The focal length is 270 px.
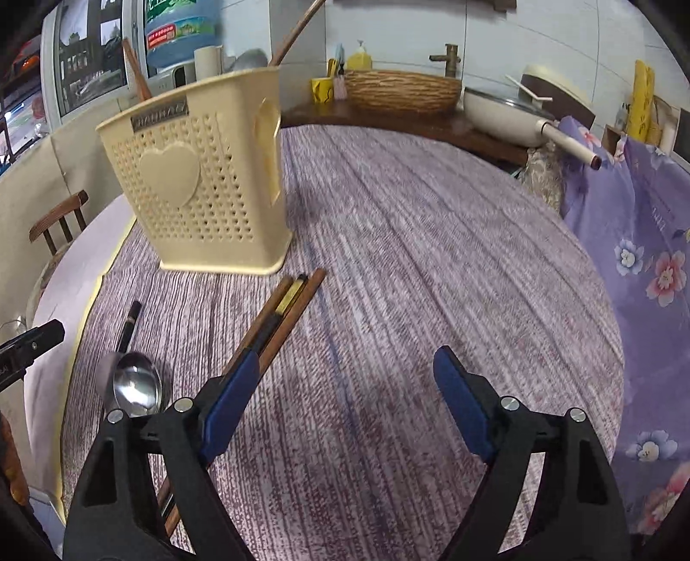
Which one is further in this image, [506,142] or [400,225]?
[506,142]

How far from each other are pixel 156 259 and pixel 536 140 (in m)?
0.818

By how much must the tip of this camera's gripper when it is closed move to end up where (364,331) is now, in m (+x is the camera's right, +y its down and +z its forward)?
(0.011, -0.002, 0.046)

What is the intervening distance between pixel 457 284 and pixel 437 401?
0.331 ft

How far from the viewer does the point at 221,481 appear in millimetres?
102

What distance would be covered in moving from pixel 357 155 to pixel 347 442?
0.398 m

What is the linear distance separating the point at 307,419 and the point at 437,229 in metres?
0.211

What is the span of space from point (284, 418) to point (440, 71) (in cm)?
117.8

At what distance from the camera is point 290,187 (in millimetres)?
320

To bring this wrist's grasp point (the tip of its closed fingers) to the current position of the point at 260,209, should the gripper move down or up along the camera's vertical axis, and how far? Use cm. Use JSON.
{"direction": "up", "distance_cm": 8.4}

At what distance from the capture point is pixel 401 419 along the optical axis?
5.21 inches

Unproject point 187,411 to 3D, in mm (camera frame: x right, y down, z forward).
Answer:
(-49, 41, 64)

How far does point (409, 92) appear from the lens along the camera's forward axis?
0.572 meters

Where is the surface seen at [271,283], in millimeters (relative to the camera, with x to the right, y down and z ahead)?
(-59, 4, 205)

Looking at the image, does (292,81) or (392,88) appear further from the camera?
(292,81)

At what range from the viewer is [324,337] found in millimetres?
172

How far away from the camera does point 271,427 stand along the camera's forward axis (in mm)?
128

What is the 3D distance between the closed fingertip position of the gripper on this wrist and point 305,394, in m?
0.042

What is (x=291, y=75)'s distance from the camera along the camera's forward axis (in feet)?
2.429

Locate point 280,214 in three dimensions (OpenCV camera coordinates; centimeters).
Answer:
(-5.3, -5.3, 21.0)

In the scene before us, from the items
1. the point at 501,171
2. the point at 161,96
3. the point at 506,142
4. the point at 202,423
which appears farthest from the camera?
the point at 506,142

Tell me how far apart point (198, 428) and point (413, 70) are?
120.0 cm

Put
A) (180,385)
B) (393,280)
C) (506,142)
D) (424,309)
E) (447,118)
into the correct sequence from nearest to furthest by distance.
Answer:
(180,385) → (424,309) → (393,280) → (506,142) → (447,118)

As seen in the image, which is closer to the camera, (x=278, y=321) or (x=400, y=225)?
(x=278, y=321)

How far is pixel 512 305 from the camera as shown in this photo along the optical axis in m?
0.187

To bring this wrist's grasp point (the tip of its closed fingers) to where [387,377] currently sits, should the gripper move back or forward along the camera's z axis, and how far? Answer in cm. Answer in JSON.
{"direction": "forward", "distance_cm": 2.2}

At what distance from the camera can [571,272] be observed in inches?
8.38
